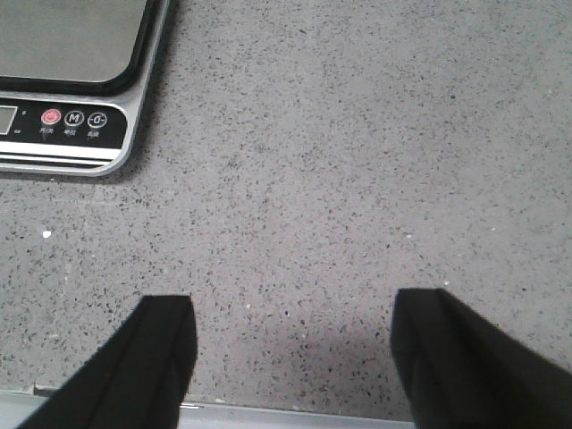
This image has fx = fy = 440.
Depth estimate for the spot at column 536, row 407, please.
6.5cm

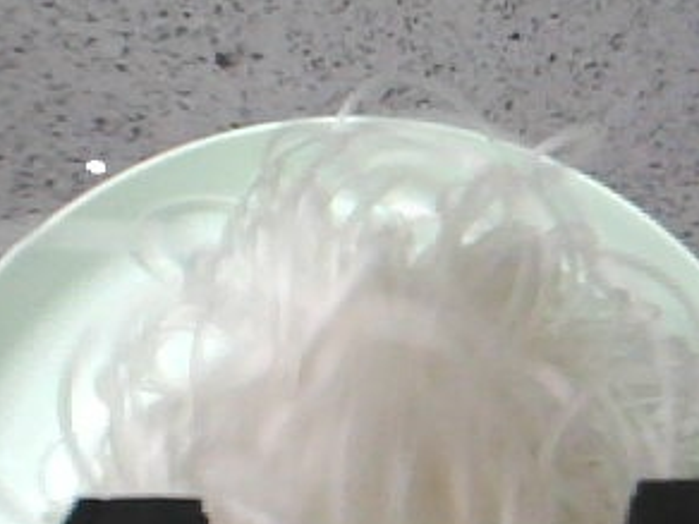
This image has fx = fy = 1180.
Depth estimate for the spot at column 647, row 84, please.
27.6cm

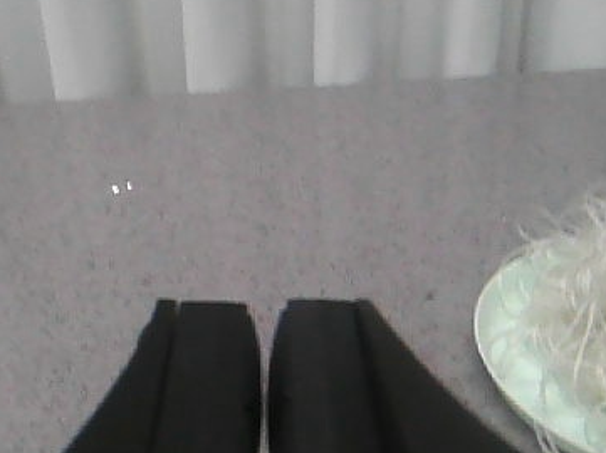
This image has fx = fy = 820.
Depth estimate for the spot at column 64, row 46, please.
77.7cm

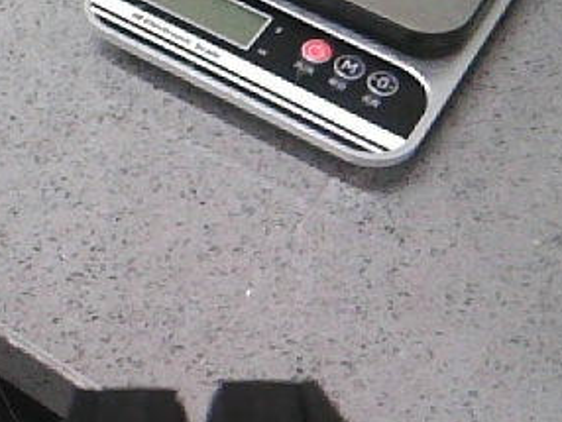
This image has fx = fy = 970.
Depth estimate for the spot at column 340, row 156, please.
36.2cm

